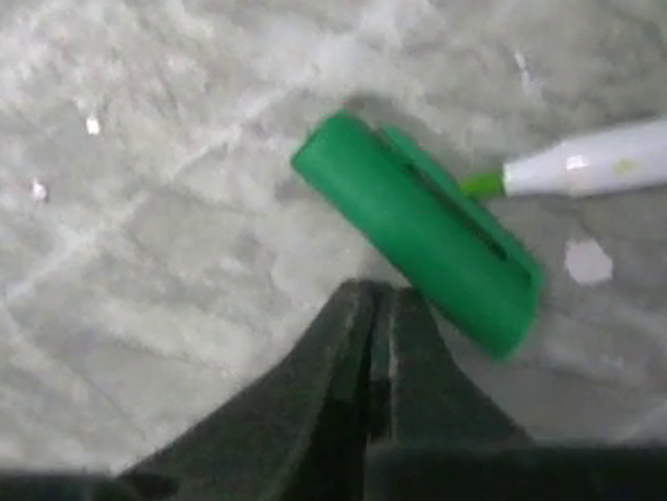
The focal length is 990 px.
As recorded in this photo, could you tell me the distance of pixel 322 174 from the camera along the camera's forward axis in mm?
138

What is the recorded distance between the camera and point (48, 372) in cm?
17.0

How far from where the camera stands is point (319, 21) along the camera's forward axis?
0.14 metres

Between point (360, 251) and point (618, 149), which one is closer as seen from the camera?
point (618, 149)

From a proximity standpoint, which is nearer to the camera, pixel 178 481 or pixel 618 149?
pixel 178 481

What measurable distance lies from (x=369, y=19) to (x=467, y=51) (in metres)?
0.01

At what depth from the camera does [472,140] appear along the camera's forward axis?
13.9 cm

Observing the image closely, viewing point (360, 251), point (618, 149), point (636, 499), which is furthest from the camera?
point (360, 251)

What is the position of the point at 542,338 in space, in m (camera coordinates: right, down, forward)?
(0.032, 0.013, 0.151)

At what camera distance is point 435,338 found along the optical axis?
12.0 cm

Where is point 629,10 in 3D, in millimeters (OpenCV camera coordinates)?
(40, -32, 128)

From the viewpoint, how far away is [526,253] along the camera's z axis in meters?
0.14

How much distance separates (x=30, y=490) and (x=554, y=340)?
0.407 feet

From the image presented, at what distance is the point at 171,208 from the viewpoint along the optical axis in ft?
0.50

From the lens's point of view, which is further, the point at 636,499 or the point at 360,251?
the point at 360,251

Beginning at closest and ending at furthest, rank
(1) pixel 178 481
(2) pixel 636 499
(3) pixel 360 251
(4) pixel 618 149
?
1. (2) pixel 636 499
2. (1) pixel 178 481
3. (4) pixel 618 149
4. (3) pixel 360 251

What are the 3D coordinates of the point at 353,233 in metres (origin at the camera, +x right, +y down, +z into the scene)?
(0.003, -0.003, 0.149)

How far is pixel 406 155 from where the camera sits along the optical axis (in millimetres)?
139

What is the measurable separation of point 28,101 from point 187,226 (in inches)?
1.17

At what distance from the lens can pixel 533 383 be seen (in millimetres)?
155

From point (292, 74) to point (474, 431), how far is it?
6.8cm

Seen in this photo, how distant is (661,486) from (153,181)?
12.6 cm
